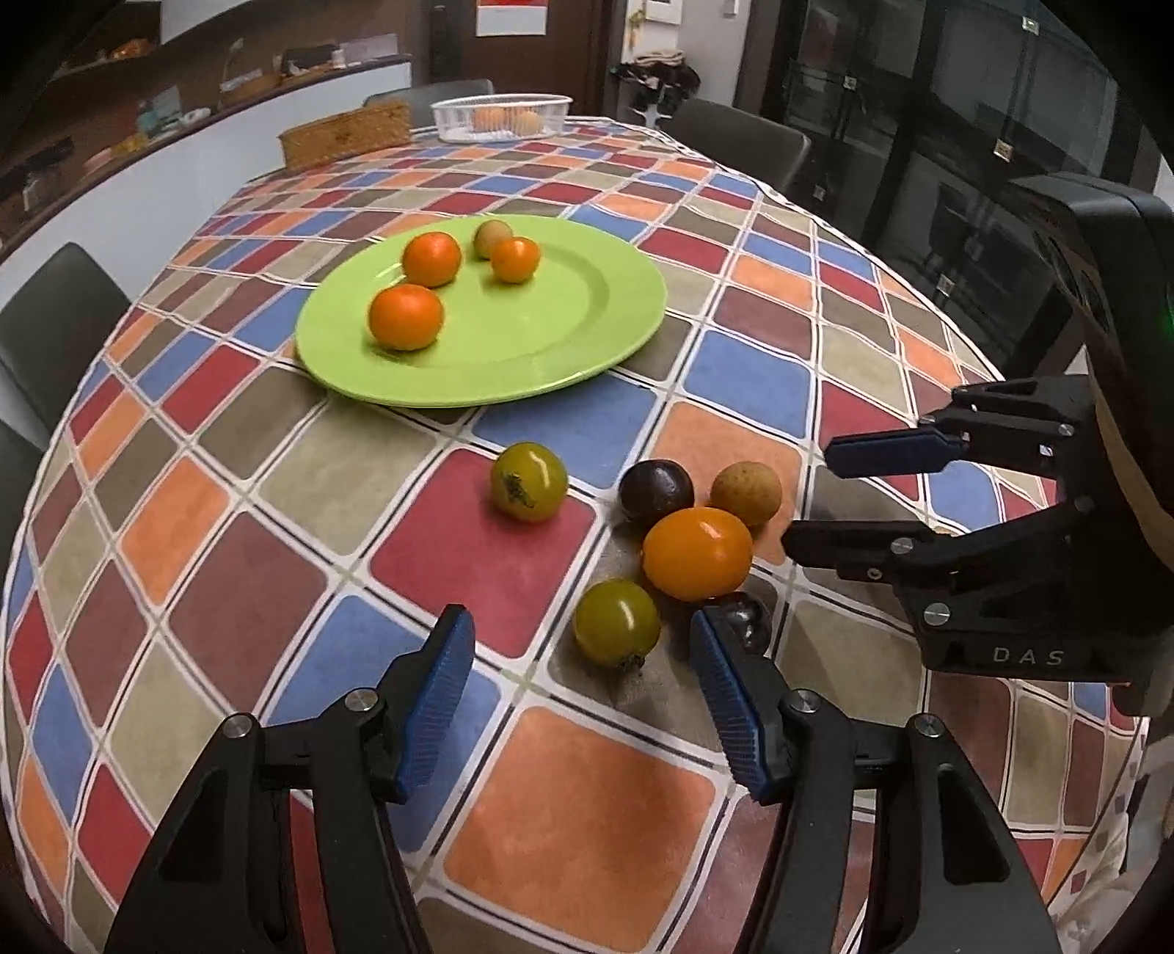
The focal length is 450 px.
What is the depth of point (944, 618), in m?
0.08
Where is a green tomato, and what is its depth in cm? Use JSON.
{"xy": [617, 622], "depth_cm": 12.8}
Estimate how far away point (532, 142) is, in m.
0.58
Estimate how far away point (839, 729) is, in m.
0.07
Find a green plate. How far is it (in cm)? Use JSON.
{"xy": [588, 323], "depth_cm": 23.7}
